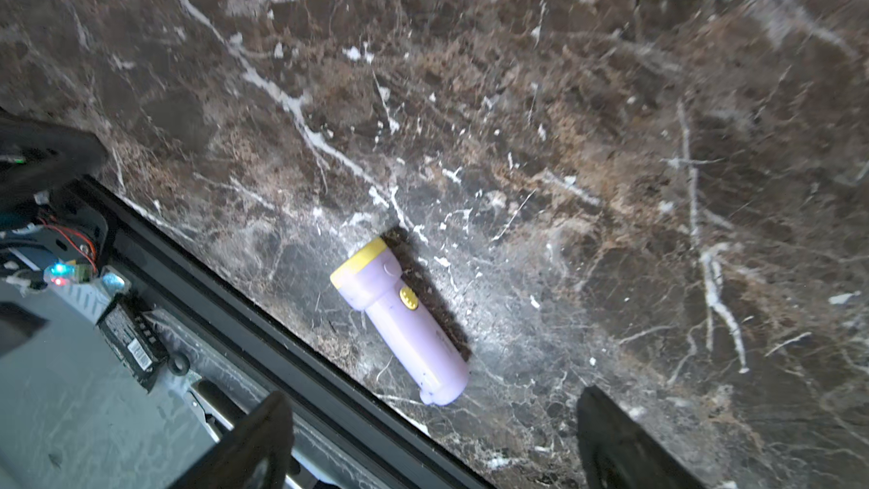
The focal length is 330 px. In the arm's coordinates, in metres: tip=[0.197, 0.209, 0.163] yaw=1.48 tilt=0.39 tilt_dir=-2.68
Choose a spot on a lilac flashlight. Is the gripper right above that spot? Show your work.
Lilac flashlight: pixel (369, 283)
Spot straight below the gripper: (479, 266)
Gap right in the picture ≈ -0.070 m
Gap up in the picture ≈ -0.004 m
Picture right, in the arm's axes = (cos(yaw), sin(yaw)) = (cos(1.48), sin(1.48)) = (0.091, 0.996)
Picture up, in the arm's axes = (-sin(yaw), cos(yaw)) = (-0.996, 0.091)
Move = gap right * picture right + gap up * picture up = -0.070 * (0.091, 0.996) + (-0.004) * (-0.996, 0.091) = (-0.002, -0.070) m
Target = tip + move = (0.197, 0.209) + (-0.002, -0.070) = (0.195, 0.139) m
Length of the move = sqrt((-0.002)^2 + (-0.070)^2) = 0.070 m
Lined up (within 0.02 m)? 0.070 >= 0.02, so no
